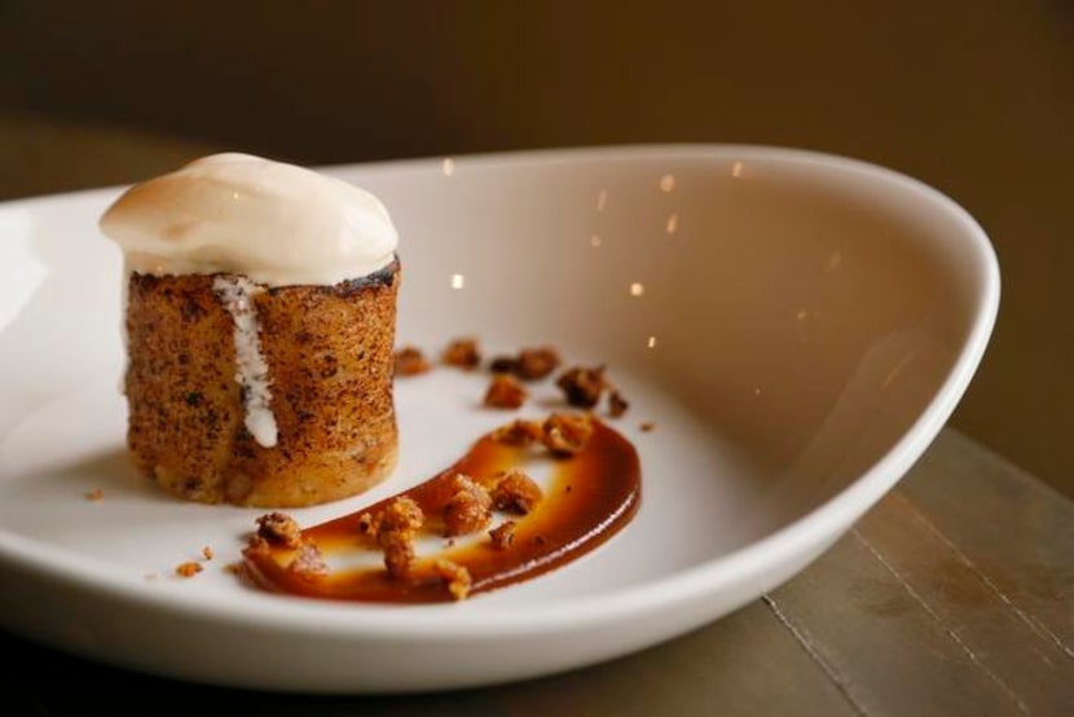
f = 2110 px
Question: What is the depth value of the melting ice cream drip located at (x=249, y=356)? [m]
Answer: It's 0.477 m away.

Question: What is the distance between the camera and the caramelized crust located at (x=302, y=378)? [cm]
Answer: It's roughly 48.2 cm from the lens.

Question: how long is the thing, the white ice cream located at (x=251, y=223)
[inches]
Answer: Around 2.6 in long.

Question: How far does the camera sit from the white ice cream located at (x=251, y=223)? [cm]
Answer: About 46.3 cm.

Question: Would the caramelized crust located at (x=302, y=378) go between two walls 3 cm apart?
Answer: No.

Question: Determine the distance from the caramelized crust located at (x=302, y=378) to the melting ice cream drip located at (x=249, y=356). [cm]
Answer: Somewhere around 1.4 cm.

